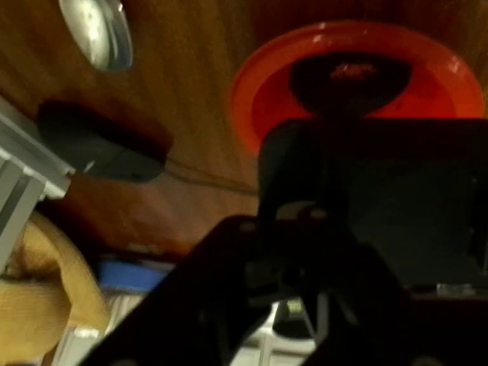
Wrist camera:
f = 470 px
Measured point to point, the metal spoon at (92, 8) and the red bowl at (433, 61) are 0.196m apart.
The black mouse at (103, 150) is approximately 0.048m in width.
